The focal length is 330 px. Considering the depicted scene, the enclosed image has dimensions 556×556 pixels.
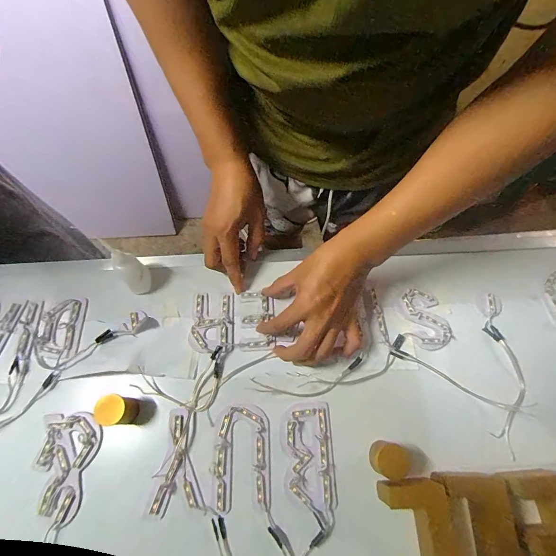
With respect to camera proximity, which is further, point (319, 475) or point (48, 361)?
point (48, 361)

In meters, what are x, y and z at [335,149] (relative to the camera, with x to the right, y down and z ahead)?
(0.075, -0.167, 0.428)

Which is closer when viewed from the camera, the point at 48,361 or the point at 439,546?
the point at 439,546

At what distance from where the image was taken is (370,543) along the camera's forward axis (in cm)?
40.7

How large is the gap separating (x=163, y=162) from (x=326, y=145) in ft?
3.105

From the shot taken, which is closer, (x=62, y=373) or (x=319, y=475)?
(x=319, y=475)

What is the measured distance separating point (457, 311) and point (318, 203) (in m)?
0.246

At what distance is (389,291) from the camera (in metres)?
0.446

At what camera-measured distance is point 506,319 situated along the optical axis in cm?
42.1

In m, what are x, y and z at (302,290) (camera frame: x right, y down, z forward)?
(0.027, 0.014, 0.367)

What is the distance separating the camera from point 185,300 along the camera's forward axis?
0.450 m

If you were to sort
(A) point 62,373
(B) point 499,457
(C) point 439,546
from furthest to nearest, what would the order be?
(A) point 62,373, (B) point 499,457, (C) point 439,546

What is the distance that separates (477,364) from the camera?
0.408 meters

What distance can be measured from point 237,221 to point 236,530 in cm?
33.8

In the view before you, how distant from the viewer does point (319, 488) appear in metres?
0.355

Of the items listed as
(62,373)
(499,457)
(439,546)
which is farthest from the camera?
(62,373)

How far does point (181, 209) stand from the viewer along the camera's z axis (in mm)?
1334

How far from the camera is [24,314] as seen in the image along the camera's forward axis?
43.7 centimetres

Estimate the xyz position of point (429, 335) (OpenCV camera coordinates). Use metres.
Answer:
(0.194, 0.073, 0.418)

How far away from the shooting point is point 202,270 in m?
0.470

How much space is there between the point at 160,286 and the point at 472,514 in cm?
45.3

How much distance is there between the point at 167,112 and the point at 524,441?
127.4 centimetres

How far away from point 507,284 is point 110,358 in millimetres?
528
